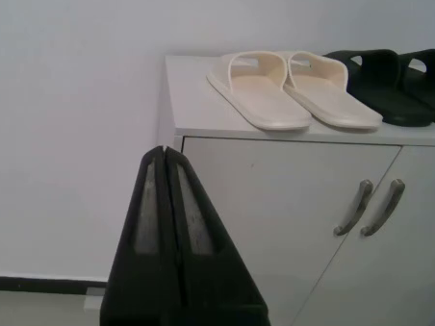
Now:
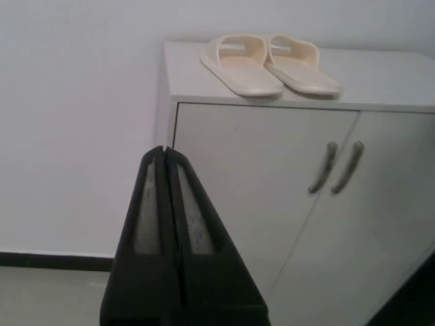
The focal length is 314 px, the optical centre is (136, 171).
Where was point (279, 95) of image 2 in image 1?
[305, 129]
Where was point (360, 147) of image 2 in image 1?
[399, 186]
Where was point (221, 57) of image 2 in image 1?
[233, 78]
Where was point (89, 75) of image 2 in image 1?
[81, 91]
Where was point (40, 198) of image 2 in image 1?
[31, 221]
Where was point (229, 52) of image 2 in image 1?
[240, 70]
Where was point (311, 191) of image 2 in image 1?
[338, 233]
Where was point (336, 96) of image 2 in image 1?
[373, 130]
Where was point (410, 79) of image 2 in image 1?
out of view
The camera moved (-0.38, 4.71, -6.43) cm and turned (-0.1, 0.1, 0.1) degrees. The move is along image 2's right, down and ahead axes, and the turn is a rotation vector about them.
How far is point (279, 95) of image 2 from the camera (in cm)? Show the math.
In image 1: (305, 129)
Lens distortion: small
Without the rotation = (305, 129) rotated by (0.1, -0.1, -0.1) degrees = (304, 128)
Parallax in y = 128 - 95 = 33 px
Pixels from centre = 128 - 171 = -43 px
Depth = (focal length * move down - pixels from centre * move ahead) / parallax = (314 * 4.71 - (-43) * (-6.43)) / 33 = (1478.94 - 276.49) / 33 = 1202.45 / 33 = 36.4 cm
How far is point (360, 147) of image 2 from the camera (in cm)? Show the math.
In image 1: (399, 186)
Lens distortion: too large to triangulate
Depth by eye: about 39.9 cm
